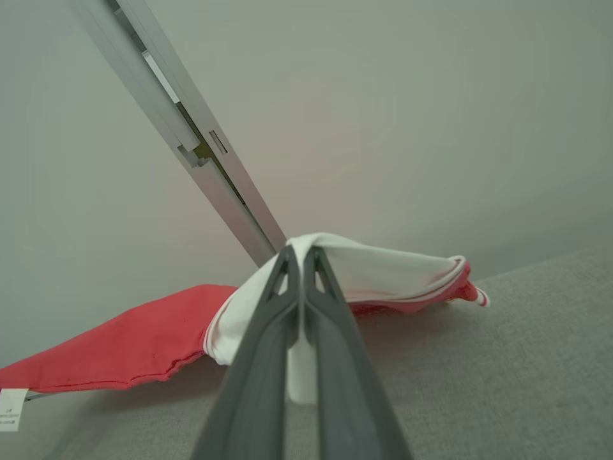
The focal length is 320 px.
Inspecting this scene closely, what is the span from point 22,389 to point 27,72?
39.4 centimetres

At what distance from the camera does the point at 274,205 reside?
0.484 meters

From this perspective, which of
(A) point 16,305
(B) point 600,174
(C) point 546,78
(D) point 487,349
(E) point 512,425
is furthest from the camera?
(A) point 16,305

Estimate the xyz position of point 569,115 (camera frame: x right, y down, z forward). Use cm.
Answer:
(32.6, -14.2, 39.7)

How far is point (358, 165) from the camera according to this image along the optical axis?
0.444 meters

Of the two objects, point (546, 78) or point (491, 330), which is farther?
point (546, 78)

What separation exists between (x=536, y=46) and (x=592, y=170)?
0.638ft

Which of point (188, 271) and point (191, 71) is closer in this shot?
point (191, 71)

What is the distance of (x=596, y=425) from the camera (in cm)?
16.6

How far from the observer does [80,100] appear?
15.89 inches

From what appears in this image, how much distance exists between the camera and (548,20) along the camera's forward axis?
34.3cm

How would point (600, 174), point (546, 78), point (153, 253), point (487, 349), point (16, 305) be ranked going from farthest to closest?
point (16, 305), point (153, 253), point (600, 174), point (546, 78), point (487, 349)

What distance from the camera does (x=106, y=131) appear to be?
427mm

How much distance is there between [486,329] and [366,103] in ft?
0.949

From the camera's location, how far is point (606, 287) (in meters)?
0.224

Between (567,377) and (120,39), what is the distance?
1.737ft

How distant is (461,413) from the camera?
0.641 feet

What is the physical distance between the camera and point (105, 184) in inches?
18.64

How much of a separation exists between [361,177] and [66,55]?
0.418 meters

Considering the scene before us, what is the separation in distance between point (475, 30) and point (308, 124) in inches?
8.36

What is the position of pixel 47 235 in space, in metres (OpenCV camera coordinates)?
(-0.465, 0.010, 0.532)

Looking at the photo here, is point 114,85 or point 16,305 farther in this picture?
point 16,305

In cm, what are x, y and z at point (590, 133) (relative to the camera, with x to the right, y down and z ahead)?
(36.2, -12.3, 40.7)
